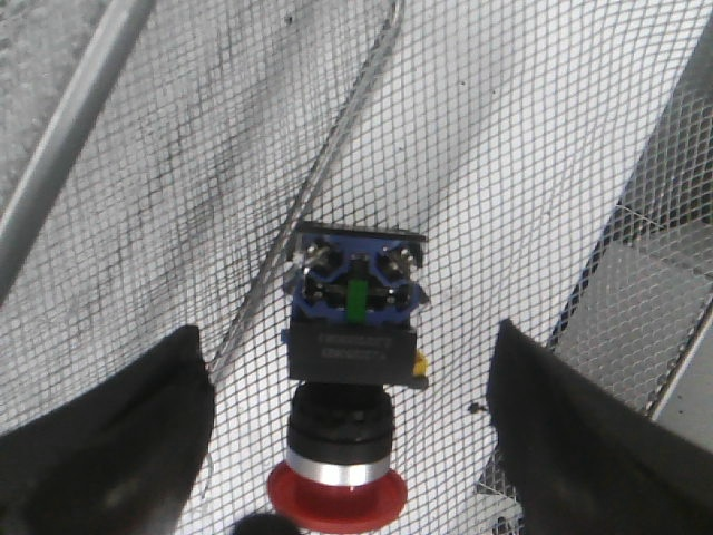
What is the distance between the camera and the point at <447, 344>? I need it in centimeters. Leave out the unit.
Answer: 25.3
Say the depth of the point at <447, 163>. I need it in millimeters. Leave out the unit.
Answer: 249
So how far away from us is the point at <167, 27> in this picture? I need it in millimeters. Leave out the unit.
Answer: 236
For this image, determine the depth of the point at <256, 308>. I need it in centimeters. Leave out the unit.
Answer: 24.9
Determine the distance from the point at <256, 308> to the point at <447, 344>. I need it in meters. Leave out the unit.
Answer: 0.089
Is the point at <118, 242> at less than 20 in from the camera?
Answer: Yes
